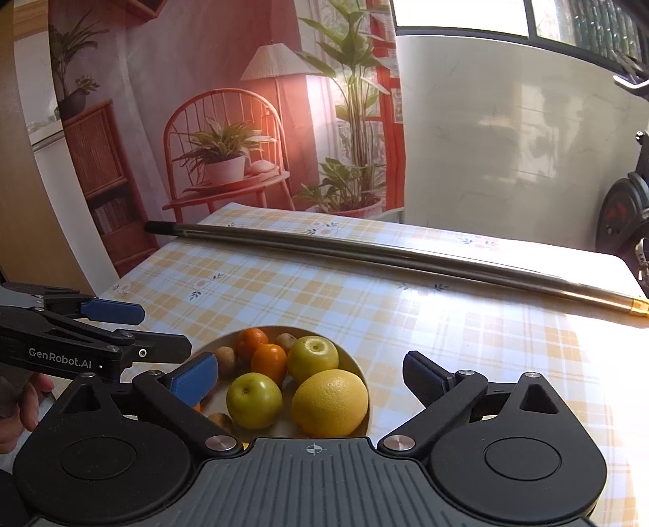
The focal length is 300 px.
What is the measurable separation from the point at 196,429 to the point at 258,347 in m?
0.222

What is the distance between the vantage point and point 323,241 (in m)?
0.455

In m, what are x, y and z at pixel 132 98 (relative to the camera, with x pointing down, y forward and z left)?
(-0.594, 0.712, 0.573)

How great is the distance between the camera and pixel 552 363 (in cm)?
23.9

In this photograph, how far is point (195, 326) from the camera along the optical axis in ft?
1.226

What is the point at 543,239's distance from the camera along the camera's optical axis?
3.868 feet

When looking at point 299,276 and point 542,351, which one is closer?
point 542,351

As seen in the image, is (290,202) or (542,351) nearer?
(542,351)

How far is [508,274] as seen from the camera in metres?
0.337

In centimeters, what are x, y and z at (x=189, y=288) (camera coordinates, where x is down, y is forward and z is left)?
(0.7, 44.9, 19.0)

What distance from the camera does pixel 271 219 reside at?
0.612m

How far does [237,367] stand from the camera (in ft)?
0.964

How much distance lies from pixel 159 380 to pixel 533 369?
0.324 meters

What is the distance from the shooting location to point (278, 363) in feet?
0.870

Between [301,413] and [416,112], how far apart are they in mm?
1369

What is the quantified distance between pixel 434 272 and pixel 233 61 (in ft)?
2.941

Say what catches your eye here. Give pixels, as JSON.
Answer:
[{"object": "bowl", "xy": [360, 377]}]

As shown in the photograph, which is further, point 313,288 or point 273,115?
point 273,115
